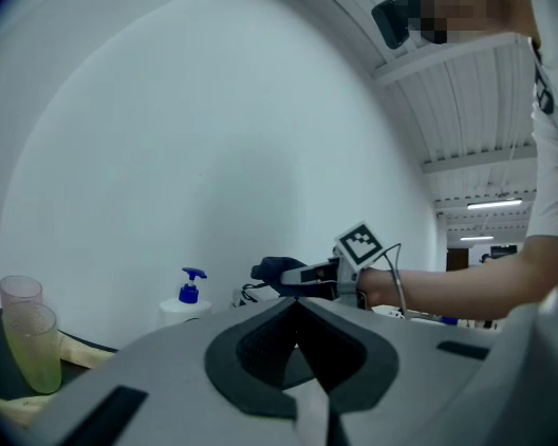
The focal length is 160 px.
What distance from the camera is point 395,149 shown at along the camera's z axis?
1.05 meters

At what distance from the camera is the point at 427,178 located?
83.43 inches

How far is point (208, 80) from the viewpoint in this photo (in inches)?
12.02

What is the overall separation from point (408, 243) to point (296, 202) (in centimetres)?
124.9

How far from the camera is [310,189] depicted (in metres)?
0.47

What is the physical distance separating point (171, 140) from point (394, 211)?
3.879 ft

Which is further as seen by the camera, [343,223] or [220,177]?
[343,223]

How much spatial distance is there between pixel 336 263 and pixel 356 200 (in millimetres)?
474

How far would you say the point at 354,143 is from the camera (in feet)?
2.13

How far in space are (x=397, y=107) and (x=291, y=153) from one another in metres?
1.96

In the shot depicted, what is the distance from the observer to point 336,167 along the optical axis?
55.6 centimetres

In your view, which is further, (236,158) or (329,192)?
(329,192)

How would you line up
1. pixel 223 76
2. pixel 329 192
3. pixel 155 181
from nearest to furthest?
1. pixel 155 181
2. pixel 223 76
3. pixel 329 192

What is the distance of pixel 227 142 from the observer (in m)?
0.34

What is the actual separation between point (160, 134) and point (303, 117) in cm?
43.1

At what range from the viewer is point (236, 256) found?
1.141ft

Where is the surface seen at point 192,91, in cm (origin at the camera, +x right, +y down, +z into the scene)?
(-21.1, -30.8, 28.8)

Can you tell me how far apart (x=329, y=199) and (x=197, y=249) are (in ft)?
1.39

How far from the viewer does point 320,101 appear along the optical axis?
53.3 cm

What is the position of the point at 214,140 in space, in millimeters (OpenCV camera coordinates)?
(-149, -186, 323)

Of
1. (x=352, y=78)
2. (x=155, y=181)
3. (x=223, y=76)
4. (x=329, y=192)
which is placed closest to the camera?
(x=155, y=181)

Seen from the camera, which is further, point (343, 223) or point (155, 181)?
point (343, 223)

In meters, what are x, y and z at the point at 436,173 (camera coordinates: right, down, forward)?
(2.464, -0.765, 1.741)
